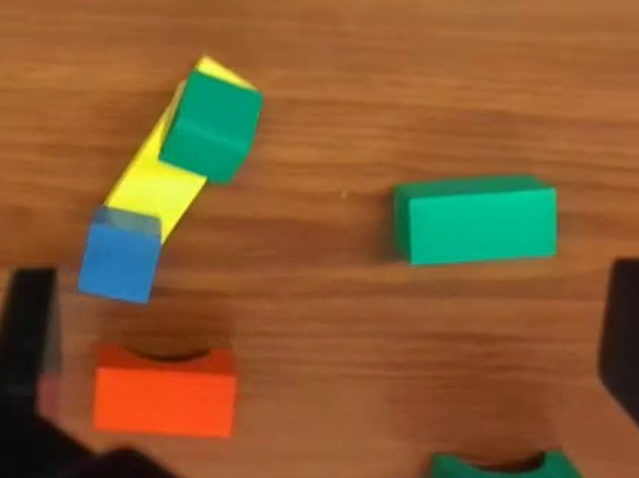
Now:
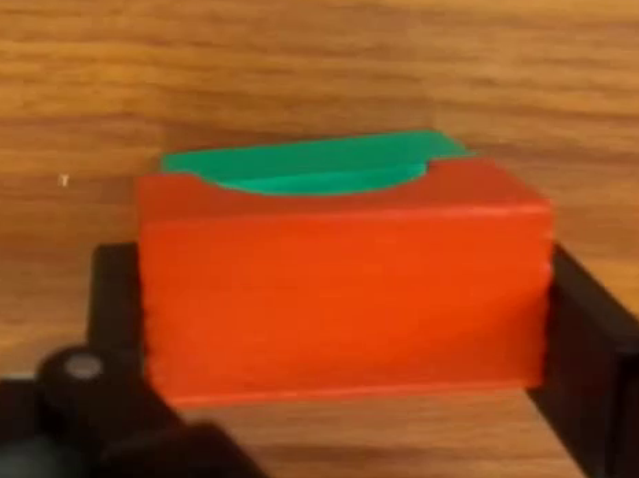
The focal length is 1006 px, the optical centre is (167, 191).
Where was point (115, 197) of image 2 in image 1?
[369, 204]
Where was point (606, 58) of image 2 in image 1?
[615, 140]
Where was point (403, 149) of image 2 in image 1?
[520, 185]
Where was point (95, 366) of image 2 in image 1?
on the gripper
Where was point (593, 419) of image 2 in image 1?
on the gripper
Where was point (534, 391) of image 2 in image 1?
on the gripper
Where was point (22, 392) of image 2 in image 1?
on the gripper
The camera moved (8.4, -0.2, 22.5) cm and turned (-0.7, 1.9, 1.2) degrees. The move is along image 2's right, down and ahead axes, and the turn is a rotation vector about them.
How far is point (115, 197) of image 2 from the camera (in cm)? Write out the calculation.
Match in image 1: (369, 204)
Lens distortion: small
Without the rotation = (369, 204) rotated by (0.7, -1.9, -1.2) degrees = (335, 188)
Shift in x = 335 - 115 = 220 px
Pixels from centre = 335 - 167 = 168 px
Depth = (focal length * move right - pixels from centre * move ahead) / shift = (1006 * 8.4 - 168 * 22.5) / 220 = (8450.4 - 3780) / 220 = 4670.4 / 220 = 21.2 cm
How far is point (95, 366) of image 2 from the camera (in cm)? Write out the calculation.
Match in image 1: it moves with the camera, so can't triangulate
Estimated depth ~ 12.1 cm
